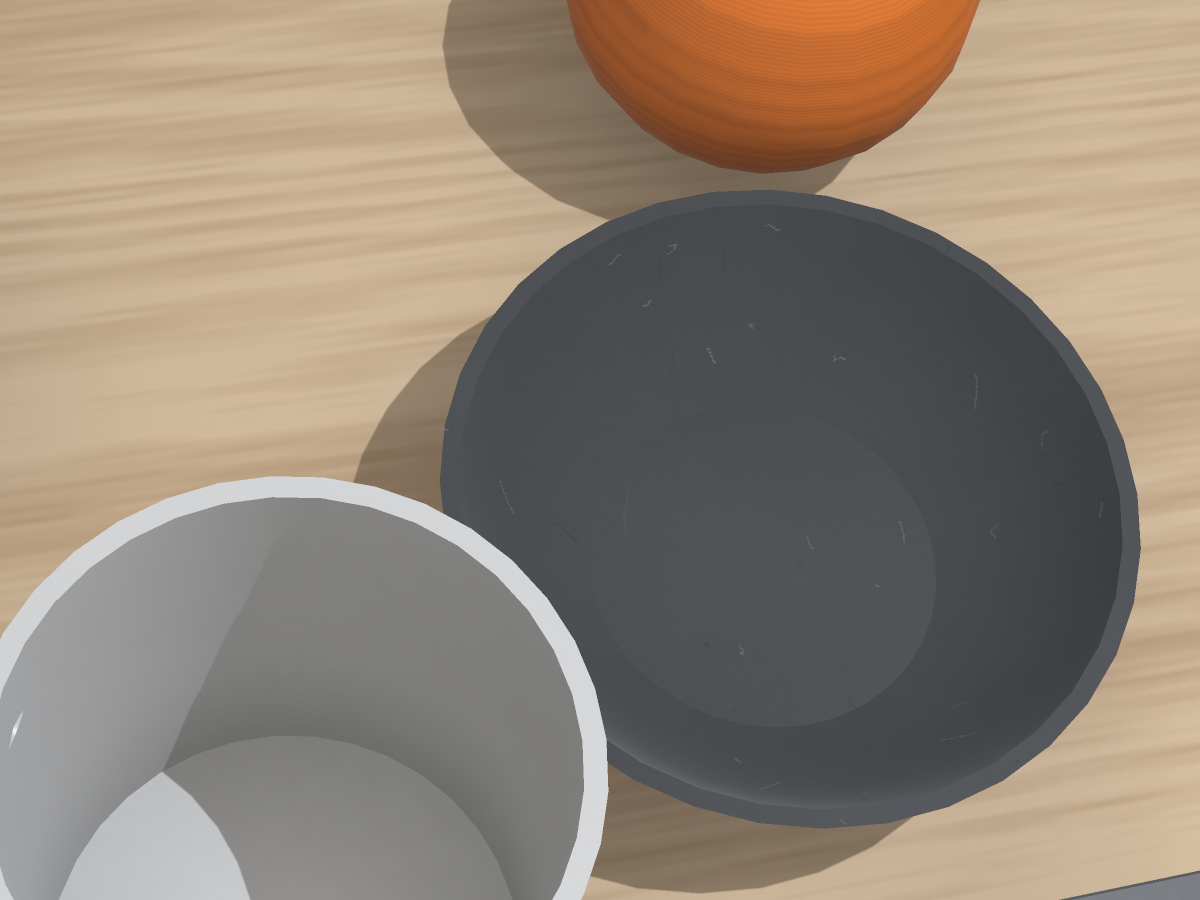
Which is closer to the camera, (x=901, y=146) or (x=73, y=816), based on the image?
(x=73, y=816)

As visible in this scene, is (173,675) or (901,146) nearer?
(173,675)

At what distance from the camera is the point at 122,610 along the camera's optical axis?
316 millimetres

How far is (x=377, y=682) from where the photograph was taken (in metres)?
0.357

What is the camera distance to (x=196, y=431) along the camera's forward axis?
0.410 metres

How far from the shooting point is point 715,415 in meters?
0.419

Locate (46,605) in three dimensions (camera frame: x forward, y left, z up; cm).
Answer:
(29.5, 6.8, -1.9)

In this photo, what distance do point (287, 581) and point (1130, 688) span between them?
0.515 feet

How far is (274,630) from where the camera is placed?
13.55 inches

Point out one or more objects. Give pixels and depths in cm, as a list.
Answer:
- bowl (802, 503): 41.3 cm

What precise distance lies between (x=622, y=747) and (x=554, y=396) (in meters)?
0.068

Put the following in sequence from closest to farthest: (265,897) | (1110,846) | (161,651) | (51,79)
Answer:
(161,651)
(265,897)
(1110,846)
(51,79)

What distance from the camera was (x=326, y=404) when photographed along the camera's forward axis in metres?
0.415

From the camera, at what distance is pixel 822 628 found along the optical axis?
40.2 centimetres

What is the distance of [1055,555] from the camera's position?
39.7 centimetres

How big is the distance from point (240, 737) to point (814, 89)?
0.143 meters

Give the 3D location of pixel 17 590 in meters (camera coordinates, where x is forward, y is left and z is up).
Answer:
(0.392, 0.096, -0.023)

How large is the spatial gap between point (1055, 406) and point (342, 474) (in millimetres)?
121
